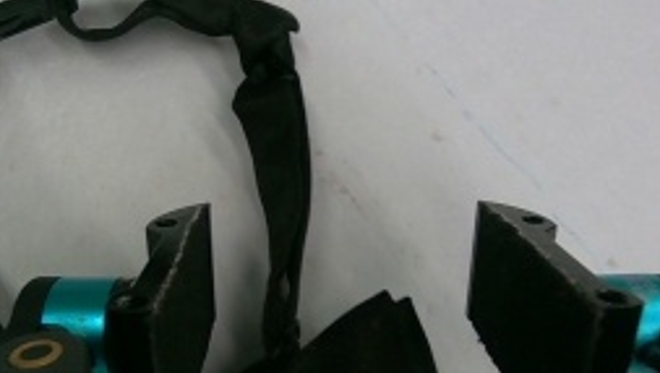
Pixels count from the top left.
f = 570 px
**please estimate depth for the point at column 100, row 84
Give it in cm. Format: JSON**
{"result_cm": 12.7}

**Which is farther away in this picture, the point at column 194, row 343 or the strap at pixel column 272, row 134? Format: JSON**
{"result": "strap at pixel column 272, row 134"}

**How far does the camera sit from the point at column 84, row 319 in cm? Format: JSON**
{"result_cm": 6.8}

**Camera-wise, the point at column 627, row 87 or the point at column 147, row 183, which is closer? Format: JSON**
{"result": "point at column 147, row 183"}

